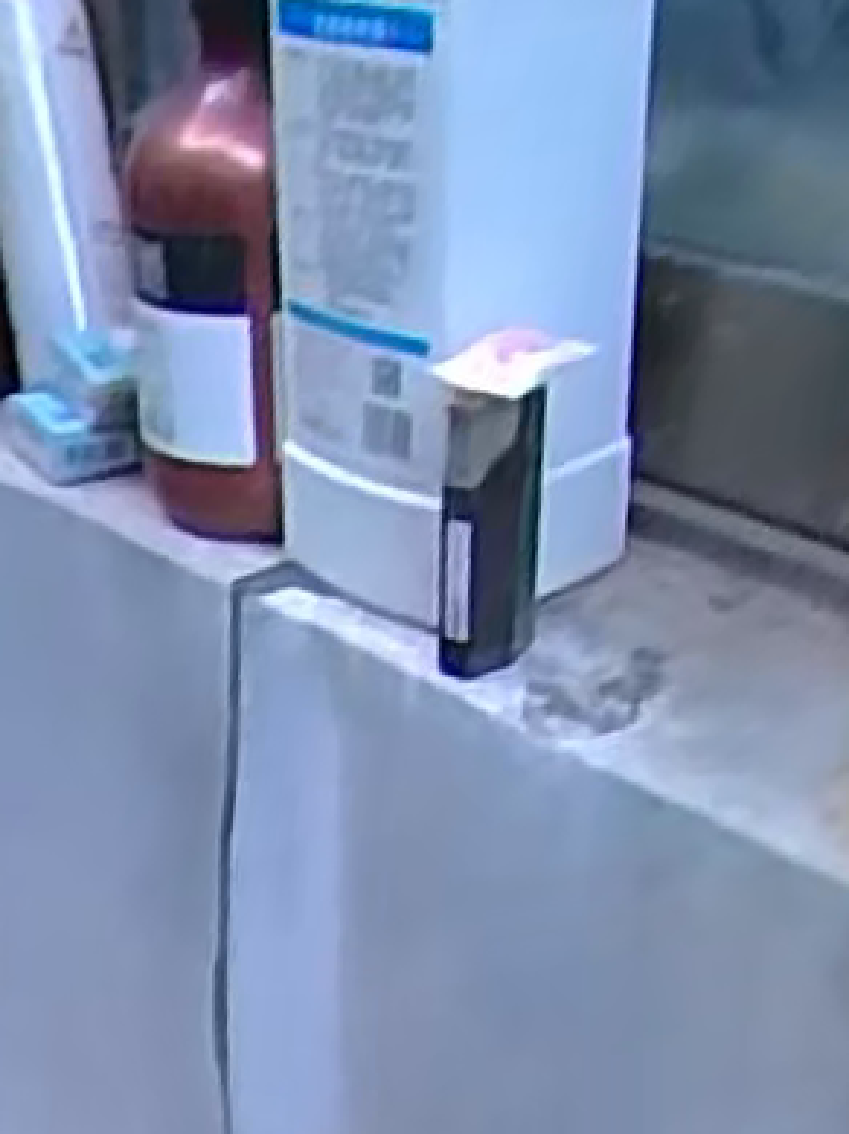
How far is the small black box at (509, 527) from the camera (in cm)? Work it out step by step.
Opposite edges: (518, 332), (451, 678)
True span ≈ 9.4 cm
Apparent span = √((518 − 451)² + (678 − 332)²) = 352 px
Focal length ≈ 1910 px
Depth = focal length × true span ÷ apparent span = 1910 × 9.4 ÷ 352 = 51.0 cm
